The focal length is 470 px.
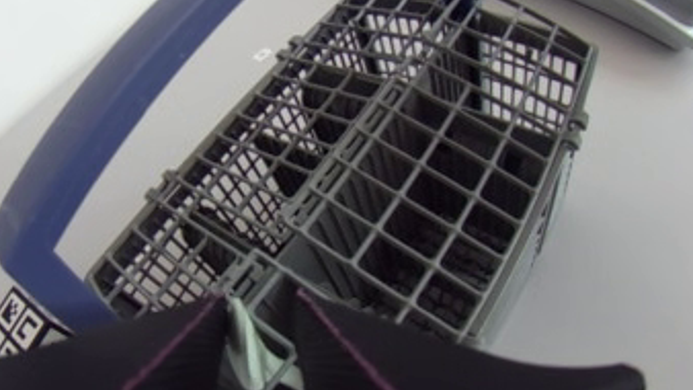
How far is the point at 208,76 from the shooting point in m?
0.457

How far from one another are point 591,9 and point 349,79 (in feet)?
1.043

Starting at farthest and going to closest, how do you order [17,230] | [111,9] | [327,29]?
[111,9] → [327,29] → [17,230]

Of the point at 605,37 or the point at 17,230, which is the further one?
the point at 605,37

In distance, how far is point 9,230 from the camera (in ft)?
0.251

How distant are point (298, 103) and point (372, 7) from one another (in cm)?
7.2

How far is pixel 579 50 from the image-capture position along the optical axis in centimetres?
19.0

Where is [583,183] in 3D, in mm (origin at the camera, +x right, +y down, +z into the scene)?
(161, -7, 286)

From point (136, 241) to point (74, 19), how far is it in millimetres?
520

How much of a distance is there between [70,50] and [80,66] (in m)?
0.029

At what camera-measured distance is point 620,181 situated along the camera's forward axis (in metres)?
0.279

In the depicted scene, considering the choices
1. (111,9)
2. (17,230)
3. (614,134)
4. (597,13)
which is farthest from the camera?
(111,9)

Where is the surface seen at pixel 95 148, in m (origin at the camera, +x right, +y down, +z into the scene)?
(-0.051, -0.010, 0.086)

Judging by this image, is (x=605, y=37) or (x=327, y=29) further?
(x=605, y=37)

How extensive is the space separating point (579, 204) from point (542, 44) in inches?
4.98

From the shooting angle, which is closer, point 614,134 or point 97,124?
point 97,124

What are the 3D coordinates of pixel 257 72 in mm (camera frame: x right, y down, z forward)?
(-85, -120, 439)

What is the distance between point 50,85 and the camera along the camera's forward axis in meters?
0.553

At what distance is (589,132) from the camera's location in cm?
30.7

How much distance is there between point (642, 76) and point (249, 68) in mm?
370

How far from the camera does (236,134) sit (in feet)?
0.705

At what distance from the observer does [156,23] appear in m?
0.098

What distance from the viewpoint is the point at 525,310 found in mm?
249
